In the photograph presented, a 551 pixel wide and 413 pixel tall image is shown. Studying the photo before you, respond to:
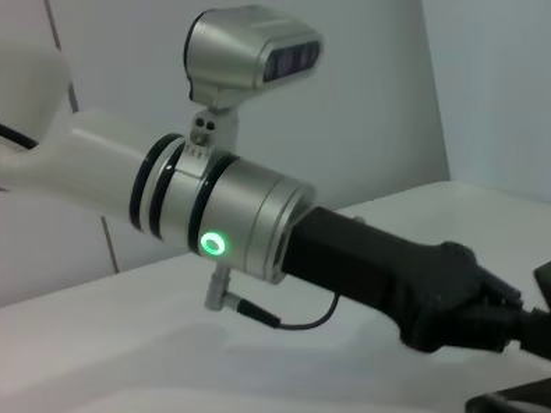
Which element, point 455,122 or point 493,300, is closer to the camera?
point 493,300

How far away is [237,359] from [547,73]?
13.96 inches

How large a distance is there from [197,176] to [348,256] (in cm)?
8.3

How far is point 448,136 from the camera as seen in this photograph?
881mm

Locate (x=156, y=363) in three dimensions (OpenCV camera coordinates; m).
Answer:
(-0.080, 0.106, 0.586)

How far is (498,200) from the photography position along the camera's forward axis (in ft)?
2.65

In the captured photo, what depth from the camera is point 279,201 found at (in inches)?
16.19

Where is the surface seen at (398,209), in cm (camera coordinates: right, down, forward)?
(12.3, 0.4, 83.9)

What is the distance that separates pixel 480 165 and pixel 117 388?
17.52 inches

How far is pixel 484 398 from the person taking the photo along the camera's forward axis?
44.6 cm

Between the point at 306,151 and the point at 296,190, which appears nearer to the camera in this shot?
the point at 296,190

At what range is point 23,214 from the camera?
0.76 m

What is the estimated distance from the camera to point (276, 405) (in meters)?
0.50

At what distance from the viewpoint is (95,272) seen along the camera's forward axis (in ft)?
2.62

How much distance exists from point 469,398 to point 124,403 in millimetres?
213

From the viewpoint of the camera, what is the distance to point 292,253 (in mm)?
414

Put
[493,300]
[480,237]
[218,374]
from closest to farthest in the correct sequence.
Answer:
[493,300], [218,374], [480,237]

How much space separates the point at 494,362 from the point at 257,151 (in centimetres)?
40.0

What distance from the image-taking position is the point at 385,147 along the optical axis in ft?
2.94

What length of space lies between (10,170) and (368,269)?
0.606ft

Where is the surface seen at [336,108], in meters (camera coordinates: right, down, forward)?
(0.063, -0.101, 0.863)

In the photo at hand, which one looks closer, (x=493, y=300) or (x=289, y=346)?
(x=493, y=300)

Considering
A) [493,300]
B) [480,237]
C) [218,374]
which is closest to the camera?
[493,300]
